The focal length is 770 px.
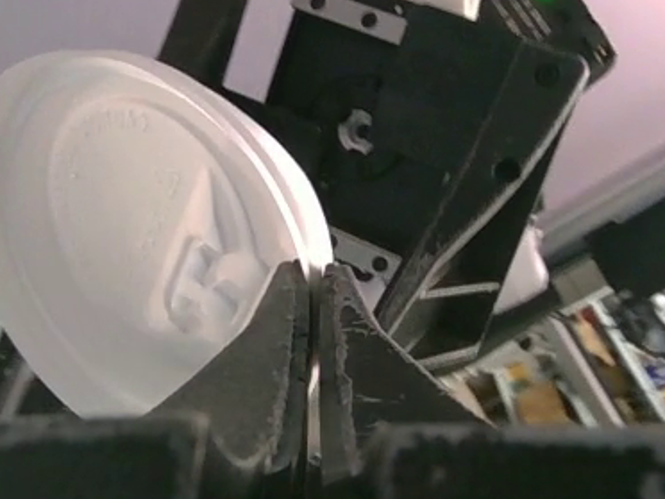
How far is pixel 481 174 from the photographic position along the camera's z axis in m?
0.224

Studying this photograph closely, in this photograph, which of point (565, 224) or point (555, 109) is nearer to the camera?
point (555, 109)

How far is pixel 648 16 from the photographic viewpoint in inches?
29.42

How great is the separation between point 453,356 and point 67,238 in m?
0.129

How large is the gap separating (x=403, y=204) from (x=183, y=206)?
13.1cm

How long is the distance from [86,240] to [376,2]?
0.149 meters

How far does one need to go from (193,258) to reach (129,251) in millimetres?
14

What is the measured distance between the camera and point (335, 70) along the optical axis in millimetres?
277

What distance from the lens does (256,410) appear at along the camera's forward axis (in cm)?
8.0

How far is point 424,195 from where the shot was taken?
0.885ft

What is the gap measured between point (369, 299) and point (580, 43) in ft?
0.457

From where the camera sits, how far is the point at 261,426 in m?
0.076

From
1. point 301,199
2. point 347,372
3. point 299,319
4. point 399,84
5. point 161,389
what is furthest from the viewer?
point 399,84

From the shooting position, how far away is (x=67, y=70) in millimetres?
146

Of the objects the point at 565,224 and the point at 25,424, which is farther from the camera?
the point at 565,224

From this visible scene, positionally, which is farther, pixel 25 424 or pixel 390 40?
pixel 390 40

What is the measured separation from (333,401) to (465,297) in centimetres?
17.3

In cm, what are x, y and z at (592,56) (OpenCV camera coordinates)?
(10.6, -7.9, 31.0)

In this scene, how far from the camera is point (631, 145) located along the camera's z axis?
32.56 inches

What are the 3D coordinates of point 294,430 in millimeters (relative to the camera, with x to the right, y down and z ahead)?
(-4, 16, 72)

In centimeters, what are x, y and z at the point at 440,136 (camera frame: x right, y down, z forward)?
(3.6, -3.8, 25.4)

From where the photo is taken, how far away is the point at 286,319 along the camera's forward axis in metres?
0.110

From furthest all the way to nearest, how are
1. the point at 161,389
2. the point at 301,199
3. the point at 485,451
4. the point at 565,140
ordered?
the point at 565,140, the point at 161,389, the point at 301,199, the point at 485,451
